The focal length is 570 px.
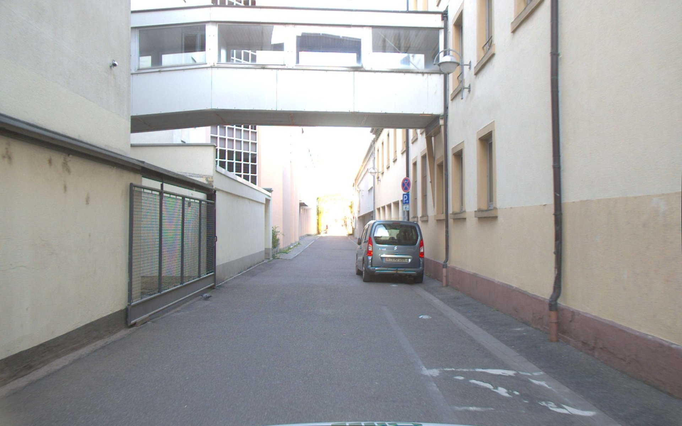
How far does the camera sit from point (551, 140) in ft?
26.9

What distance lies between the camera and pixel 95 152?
21.9 ft

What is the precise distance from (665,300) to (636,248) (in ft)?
2.26

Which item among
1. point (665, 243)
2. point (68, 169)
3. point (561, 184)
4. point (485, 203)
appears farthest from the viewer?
point (485, 203)

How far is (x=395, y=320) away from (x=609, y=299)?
422cm

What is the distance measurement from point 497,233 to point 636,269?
5.12 meters

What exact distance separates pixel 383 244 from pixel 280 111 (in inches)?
182

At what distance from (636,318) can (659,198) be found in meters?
1.25

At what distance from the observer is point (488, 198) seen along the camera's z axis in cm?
1212

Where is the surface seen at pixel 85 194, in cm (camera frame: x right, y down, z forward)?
(-309, -17, 678)

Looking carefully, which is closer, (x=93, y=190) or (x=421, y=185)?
(x=93, y=190)

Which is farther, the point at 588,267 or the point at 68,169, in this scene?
the point at 588,267

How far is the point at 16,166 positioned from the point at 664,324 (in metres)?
6.22

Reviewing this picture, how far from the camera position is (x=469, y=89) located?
13157 mm

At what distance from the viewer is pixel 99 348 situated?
278 inches

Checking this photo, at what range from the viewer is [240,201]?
1836 centimetres

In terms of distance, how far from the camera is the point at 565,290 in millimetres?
7761

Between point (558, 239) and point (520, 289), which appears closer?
point (558, 239)

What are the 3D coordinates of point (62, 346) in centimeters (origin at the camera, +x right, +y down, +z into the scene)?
(-303, 140, 613)

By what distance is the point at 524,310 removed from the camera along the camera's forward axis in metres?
9.27

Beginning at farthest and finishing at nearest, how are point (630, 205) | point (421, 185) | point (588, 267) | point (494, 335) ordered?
point (421, 185) > point (494, 335) > point (588, 267) > point (630, 205)

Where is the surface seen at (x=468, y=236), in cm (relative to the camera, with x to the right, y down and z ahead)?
(285, 60, 1341)

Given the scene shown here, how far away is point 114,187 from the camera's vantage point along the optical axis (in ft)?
25.2
